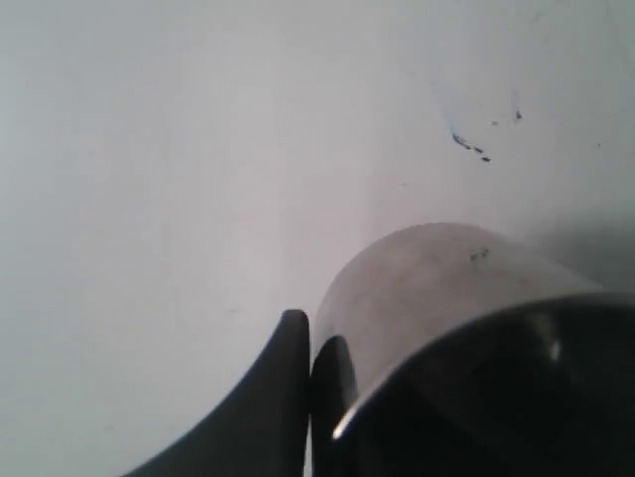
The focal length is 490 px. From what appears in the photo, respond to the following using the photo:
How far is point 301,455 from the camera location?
0.207 ft

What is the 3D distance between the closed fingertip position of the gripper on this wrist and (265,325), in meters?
0.07

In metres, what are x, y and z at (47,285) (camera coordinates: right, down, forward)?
(-0.112, 0.029, 0.206)

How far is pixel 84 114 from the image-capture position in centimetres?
19.3

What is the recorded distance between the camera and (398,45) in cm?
16.7

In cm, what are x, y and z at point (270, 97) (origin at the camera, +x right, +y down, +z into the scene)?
(-1.6, -4.3, 17.8)

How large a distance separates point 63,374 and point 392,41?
188mm

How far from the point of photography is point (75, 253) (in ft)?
0.66

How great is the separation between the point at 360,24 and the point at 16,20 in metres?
0.14

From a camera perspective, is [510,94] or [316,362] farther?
[510,94]

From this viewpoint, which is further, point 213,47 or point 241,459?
point 213,47

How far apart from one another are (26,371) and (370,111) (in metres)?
0.18

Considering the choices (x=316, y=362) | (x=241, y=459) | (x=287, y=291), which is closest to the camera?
(x=241, y=459)

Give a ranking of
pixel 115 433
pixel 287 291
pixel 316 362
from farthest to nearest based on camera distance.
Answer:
pixel 115 433
pixel 287 291
pixel 316 362

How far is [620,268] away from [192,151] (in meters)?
0.15

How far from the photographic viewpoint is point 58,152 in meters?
0.20

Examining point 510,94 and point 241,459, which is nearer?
point 241,459

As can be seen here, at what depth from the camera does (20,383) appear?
21.4cm

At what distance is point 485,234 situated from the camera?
167 millimetres

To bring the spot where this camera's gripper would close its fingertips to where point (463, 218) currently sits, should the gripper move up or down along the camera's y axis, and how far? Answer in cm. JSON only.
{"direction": "up", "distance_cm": 3.1}

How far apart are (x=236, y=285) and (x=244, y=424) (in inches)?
4.74

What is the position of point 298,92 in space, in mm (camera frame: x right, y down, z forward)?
(-6, -44, 175)

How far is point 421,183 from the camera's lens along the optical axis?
6.73 inches

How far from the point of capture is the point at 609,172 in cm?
15.9

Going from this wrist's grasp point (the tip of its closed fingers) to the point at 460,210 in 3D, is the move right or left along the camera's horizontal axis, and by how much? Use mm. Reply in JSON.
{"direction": "right", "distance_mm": 49}

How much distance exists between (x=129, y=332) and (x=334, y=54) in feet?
0.45

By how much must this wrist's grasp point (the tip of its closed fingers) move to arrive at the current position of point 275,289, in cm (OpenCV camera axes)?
(-1.7, -0.4, 6.7)
